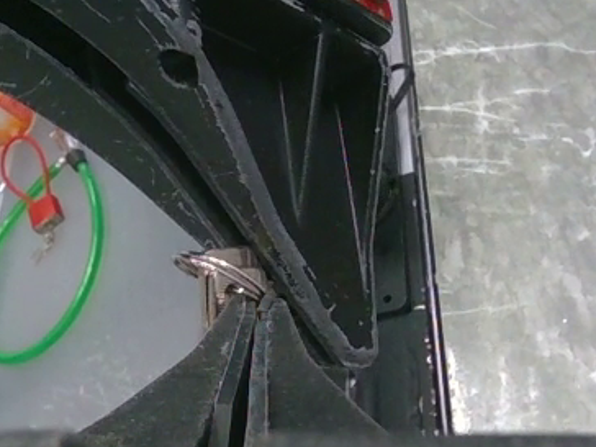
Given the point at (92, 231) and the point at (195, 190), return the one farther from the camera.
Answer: point at (92, 231)
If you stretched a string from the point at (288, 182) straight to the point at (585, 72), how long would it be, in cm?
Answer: 44.3
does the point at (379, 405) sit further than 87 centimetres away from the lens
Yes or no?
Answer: no
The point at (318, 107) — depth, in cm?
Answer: 17.2
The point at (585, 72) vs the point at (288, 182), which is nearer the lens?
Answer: point at (288, 182)
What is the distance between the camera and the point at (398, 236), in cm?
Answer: 54.6
